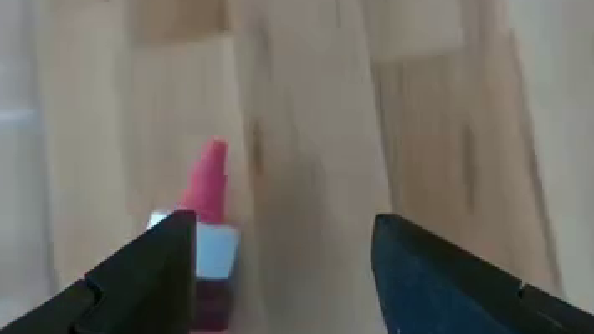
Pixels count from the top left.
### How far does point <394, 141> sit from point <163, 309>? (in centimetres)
about 11.3 centimetres

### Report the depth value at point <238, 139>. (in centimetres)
about 18.2 centimetres

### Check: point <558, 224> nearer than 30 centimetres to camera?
yep

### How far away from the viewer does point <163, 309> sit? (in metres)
about 0.076 metres

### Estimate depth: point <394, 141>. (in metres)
about 0.174 metres

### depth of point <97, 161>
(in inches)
about 7.5 inches

